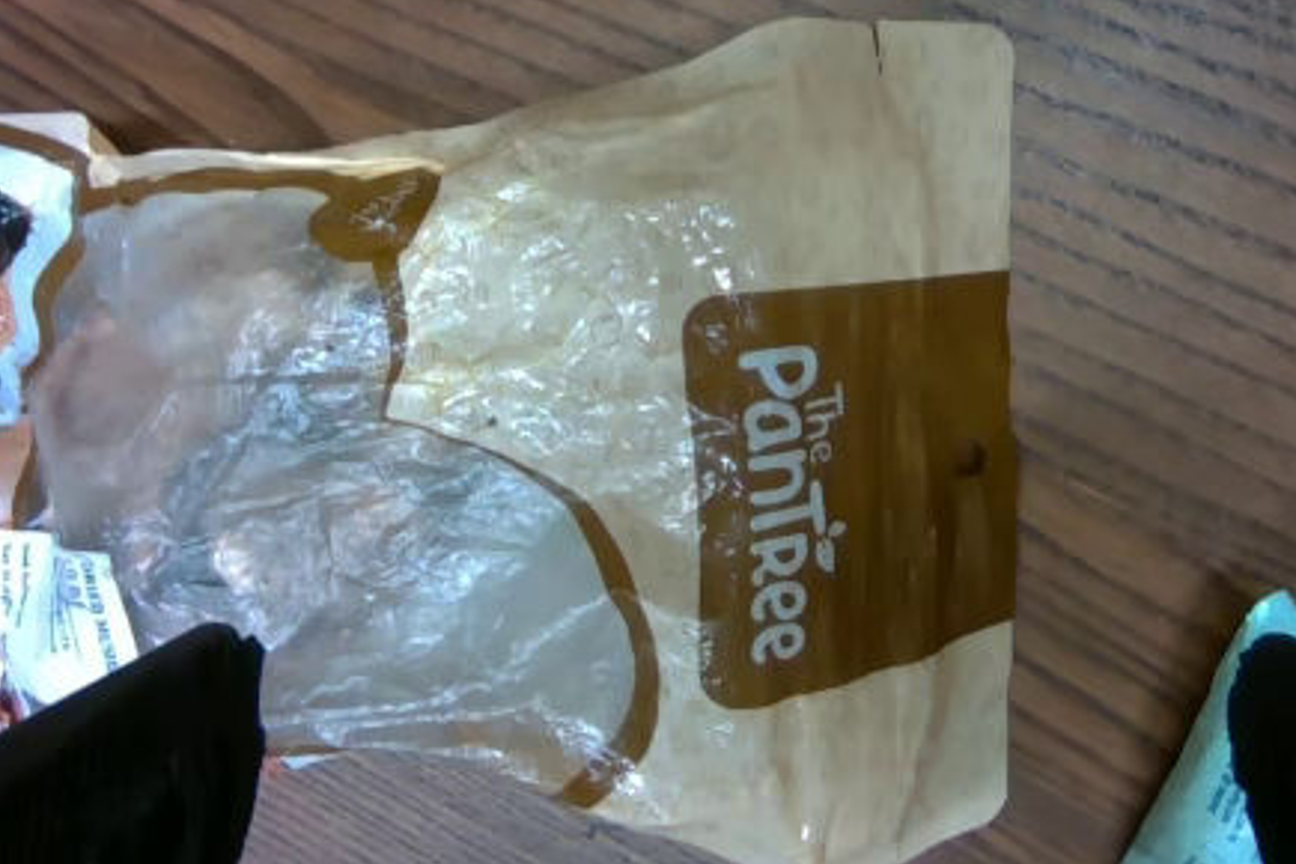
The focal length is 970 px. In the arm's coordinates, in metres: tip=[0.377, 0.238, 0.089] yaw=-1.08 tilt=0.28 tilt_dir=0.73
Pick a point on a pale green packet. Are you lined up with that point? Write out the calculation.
Pale green packet: at (1211, 805)
Going straight down, the gripper lands at: (797, 482)
Error right in the picture ≈ 0.073 m
Error up in the picture ≈ -0.059 m
Picture right, in the arm's axes = (cos(yaw), sin(yaw)) = (cos(-1.08), sin(-1.08)) = (0.471, -0.882)
Picture up, in the arm's axes = (-sin(yaw), cos(yaw)) = (0.882, 0.471)
Move = error right · picture right + error up · picture up = 0.073 · (0.471, -0.882) + (-0.059) · (0.882, 0.471) = (-0.018, -0.092) m
Goal = tip + move = (0.377, 0.238) + (-0.018, -0.092) = (0.359, 0.146) m
Length of the move = √((-0.018)² + (-0.092)²) = 0.094 m
Lined up (within 0.02 m)? 0.094 ≥ 0.02, so no
